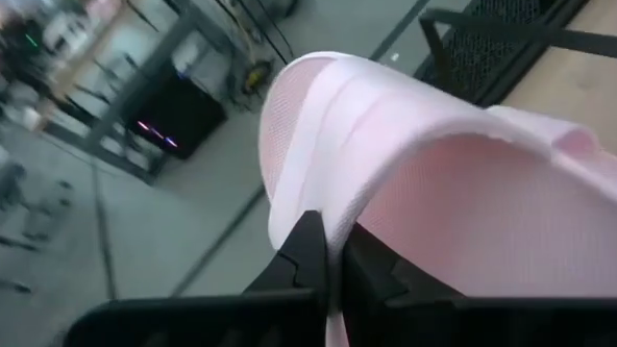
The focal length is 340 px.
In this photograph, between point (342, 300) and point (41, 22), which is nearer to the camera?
point (342, 300)

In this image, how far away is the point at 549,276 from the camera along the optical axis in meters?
0.133

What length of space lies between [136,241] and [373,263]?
255.6cm

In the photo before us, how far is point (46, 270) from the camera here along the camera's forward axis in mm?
2861

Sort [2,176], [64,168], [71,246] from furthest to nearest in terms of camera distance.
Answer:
[64,168] → [2,176] → [71,246]

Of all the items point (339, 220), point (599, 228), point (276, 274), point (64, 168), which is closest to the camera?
point (276, 274)

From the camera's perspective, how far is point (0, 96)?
7.006 feet

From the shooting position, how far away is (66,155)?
393.5cm

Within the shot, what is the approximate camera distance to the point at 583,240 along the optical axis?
0.127 metres

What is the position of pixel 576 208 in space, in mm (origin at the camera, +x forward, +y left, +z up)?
(126, -100, -13)

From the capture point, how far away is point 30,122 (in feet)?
6.420

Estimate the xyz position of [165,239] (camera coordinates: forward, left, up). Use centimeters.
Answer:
(210.0, 90.2, -41.2)

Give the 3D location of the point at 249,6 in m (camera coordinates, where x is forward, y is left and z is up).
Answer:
(2.497, 0.441, 1.245)

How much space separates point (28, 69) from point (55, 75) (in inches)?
11.23

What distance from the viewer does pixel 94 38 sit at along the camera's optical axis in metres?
1.924

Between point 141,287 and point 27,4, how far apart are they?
1968 millimetres

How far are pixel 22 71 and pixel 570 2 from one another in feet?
9.065

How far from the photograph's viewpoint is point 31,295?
9.148 ft

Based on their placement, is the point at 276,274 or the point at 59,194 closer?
the point at 276,274

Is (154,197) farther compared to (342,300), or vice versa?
(154,197)

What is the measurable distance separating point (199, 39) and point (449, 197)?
8.781ft

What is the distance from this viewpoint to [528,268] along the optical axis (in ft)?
0.443

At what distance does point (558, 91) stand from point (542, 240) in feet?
0.967
